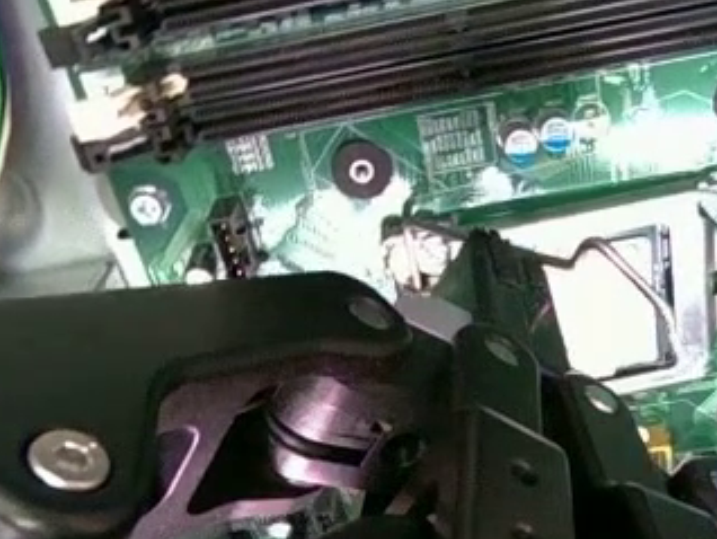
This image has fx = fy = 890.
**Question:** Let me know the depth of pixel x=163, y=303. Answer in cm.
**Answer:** Depth: 9.6 centimetres.

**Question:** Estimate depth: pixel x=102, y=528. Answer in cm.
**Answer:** Around 6.8 centimetres.

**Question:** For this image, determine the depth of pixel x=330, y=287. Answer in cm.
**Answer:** 11.4 centimetres or so.

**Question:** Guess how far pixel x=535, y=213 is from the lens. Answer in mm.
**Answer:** 181 millimetres from the camera.

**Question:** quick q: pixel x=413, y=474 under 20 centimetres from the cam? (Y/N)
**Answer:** Y

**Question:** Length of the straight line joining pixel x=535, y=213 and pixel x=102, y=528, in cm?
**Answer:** approx 13.0 centimetres

